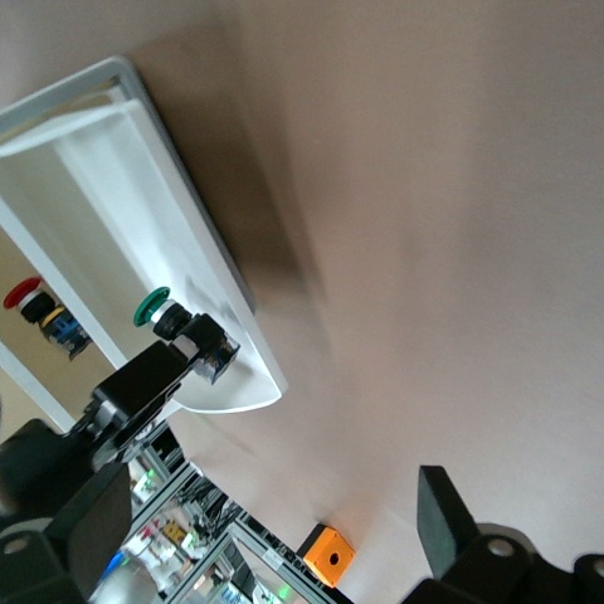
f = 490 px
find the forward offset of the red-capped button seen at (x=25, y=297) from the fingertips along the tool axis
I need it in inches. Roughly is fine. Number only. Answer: 11
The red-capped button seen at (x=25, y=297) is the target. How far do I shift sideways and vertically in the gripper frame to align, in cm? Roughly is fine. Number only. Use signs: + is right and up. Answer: -24, 5
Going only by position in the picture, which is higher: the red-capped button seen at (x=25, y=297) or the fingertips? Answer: the red-capped button seen at (x=25, y=297)
